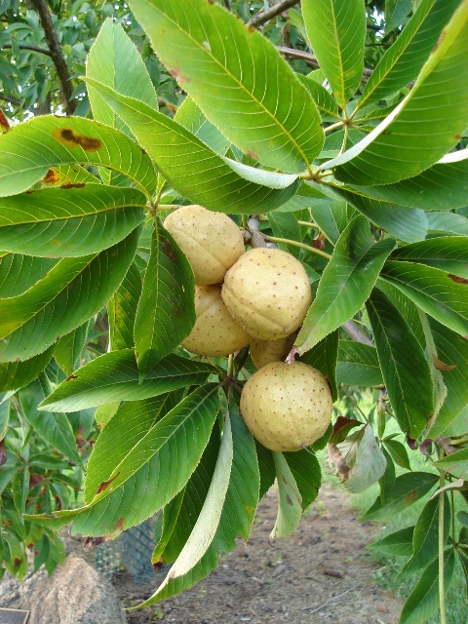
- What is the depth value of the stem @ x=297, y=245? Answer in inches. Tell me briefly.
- The stem @ x=297, y=245 appears at a camera distance of 18.1 in.
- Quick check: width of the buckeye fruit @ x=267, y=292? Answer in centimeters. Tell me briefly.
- The width across the buckeye fruit @ x=267, y=292 works out to 4.3 cm.
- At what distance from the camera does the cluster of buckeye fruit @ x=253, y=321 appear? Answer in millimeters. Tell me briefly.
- Measured from the camera, the cluster of buckeye fruit @ x=253, y=321 is 426 mm away.
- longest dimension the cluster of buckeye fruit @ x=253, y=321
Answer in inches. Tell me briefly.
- From one end to the other, the cluster of buckeye fruit @ x=253, y=321 is roughly 4.9 in.
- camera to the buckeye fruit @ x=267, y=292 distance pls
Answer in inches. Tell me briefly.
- Seen from the camera, the buckeye fruit @ x=267, y=292 lies at a depth of 16.5 in.
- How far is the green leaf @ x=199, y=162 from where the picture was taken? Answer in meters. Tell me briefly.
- Seen from the camera, the green leaf @ x=199, y=162 lies at a depth of 0.377 m.
